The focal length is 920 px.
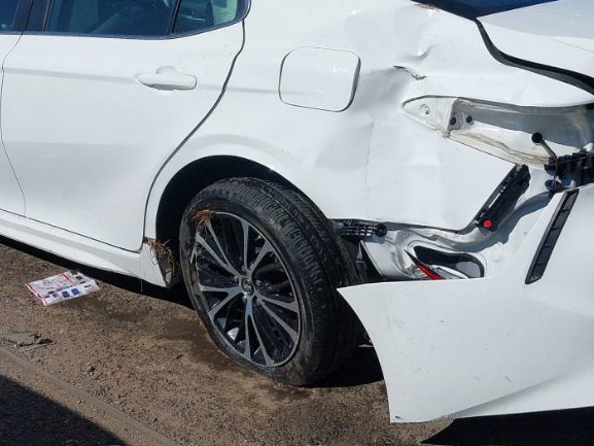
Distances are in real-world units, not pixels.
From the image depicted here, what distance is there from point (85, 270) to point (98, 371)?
1093 mm

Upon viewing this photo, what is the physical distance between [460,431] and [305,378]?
0.58 metres

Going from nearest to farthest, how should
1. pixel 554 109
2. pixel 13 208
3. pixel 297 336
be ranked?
1. pixel 554 109
2. pixel 297 336
3. pixel 13 208

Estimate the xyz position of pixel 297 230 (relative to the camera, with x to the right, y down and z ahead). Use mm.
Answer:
(-1, 24, 3160)

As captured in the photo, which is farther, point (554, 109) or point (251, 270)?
point (251, 270)

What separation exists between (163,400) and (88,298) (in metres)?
1.05

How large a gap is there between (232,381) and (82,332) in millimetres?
798

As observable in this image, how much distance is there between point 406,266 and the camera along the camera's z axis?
295cm

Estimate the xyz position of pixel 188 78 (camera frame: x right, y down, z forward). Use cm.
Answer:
(-40, -54, 337)

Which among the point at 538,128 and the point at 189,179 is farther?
the point at 189,179

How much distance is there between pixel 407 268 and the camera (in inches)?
116

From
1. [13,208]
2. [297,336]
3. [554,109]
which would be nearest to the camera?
[554,109]

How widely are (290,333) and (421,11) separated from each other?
1.24 m

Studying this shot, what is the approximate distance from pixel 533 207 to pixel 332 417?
1.14 metres

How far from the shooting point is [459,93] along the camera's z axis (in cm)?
278

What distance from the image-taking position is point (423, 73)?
2.87 meters

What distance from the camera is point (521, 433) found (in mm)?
3289

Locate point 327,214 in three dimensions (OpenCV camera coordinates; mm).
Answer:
(103, -28, 3077)

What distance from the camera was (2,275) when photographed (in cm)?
458

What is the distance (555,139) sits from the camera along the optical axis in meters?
2.70

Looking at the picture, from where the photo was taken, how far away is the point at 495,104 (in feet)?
8.92

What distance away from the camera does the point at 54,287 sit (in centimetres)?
445

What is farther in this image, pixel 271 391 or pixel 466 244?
pixel 271 391
